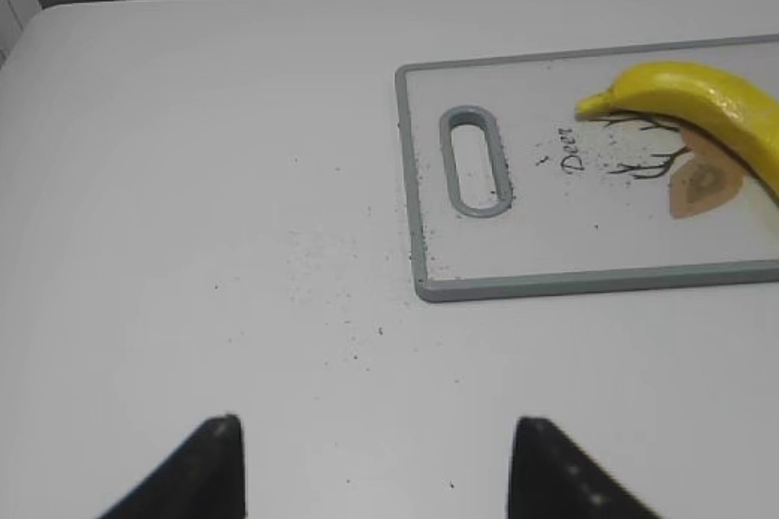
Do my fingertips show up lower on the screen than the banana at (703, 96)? Yes.
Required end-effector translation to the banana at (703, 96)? Right by 8.4 inches, then up by 0.6 inches, then forward by 15.2 inches.
